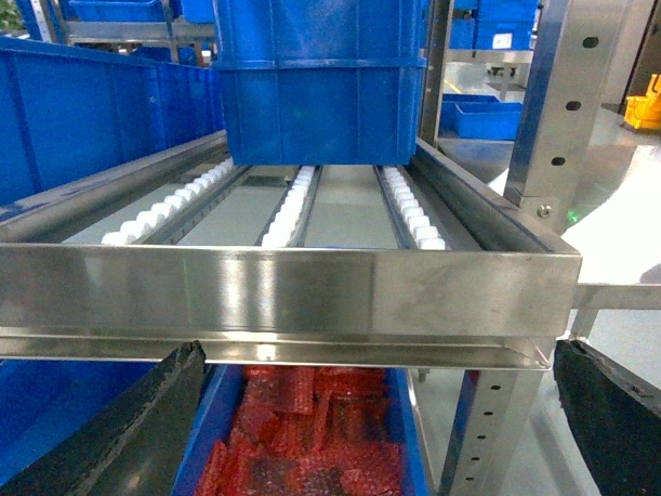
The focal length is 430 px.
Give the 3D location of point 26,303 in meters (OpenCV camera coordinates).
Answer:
(-0.226, 0.042, 0.323)

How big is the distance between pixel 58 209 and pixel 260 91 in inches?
15.48

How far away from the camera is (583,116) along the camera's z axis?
0.371m

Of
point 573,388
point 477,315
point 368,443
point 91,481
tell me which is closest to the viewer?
point 91,481

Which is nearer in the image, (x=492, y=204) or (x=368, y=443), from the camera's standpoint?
(x=492, y=204)

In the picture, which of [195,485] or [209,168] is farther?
[209,168]

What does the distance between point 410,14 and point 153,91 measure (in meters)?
0.448

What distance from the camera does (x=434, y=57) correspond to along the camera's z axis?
0.949m

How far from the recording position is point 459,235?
18.29 inches

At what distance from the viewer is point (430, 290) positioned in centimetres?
30.4

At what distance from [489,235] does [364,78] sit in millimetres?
387

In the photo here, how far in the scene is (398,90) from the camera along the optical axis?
0.697 meters

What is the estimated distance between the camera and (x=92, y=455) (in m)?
0.065

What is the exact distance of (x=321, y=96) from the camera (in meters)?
0.712

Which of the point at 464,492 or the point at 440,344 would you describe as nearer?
the point at 440,344

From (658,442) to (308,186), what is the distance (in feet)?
1.901

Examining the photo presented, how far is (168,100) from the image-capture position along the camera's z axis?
818mm

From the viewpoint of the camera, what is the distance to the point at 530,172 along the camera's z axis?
1.309ft

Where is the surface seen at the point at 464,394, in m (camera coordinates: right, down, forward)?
(0.183, 0.201, 0.582)

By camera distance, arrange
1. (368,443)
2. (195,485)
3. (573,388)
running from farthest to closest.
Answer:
(368,443) → (195,485) → (573,388)

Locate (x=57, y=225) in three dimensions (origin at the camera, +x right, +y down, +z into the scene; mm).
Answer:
(-266, -21, 427)

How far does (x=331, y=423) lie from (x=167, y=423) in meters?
0.764

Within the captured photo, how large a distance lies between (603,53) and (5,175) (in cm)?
56.1
